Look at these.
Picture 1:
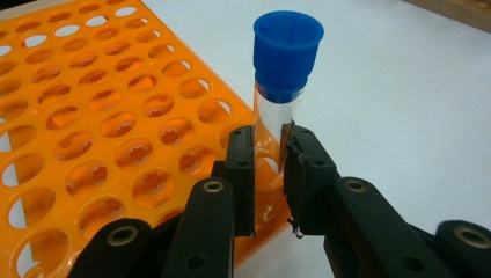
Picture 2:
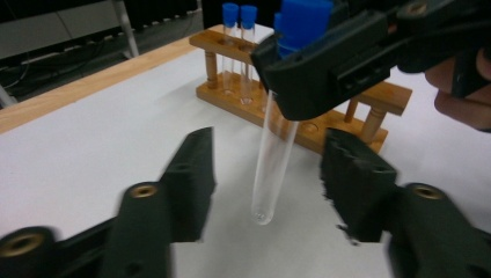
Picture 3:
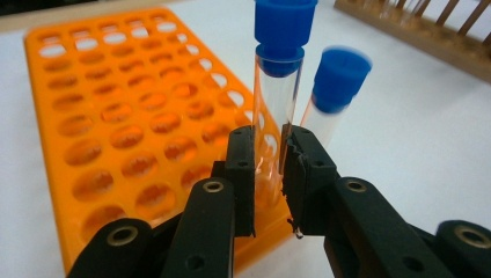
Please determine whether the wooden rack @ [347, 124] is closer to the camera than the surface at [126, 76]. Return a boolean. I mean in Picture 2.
true

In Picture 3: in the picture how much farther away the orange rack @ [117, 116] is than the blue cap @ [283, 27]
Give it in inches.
about 3.7 inches

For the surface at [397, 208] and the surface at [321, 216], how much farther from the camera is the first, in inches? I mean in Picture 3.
about 3.9 inches

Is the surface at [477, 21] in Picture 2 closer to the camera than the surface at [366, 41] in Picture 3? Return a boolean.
true

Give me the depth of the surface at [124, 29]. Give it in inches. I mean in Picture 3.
about 8.6 inches

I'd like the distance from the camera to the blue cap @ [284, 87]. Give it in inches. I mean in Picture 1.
about 2.2 inches

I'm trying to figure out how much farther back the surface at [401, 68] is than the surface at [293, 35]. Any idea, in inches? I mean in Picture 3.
about 9.2 inches

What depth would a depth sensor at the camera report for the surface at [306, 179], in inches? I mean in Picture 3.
about 3.0 inches

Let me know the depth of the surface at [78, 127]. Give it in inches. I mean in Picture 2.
about 12.2 inches

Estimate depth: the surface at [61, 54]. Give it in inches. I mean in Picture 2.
about 71.0 inches

